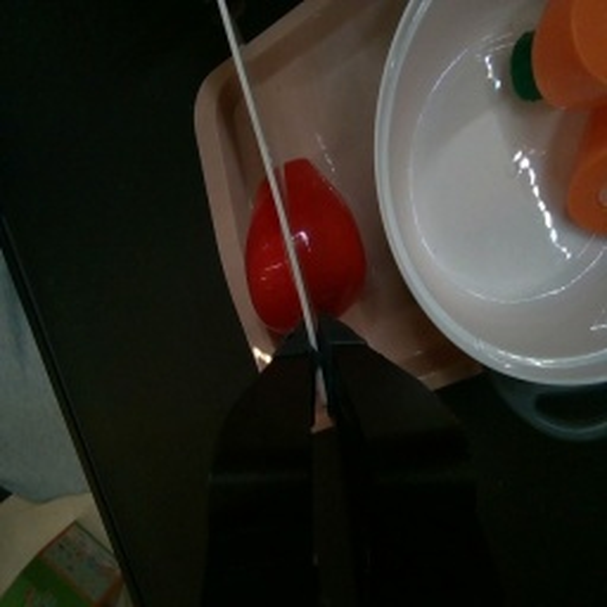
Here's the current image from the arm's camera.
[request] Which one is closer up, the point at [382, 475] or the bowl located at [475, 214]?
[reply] point at [382, 475]
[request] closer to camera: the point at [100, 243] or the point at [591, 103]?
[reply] point at [591, 103]
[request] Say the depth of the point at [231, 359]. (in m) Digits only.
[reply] 0.21
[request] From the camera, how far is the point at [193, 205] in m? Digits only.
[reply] 0.21
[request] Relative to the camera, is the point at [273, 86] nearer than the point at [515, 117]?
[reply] nope
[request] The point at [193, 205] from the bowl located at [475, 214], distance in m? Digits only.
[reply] 0.15
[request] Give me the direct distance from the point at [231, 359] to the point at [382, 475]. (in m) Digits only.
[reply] 0.15
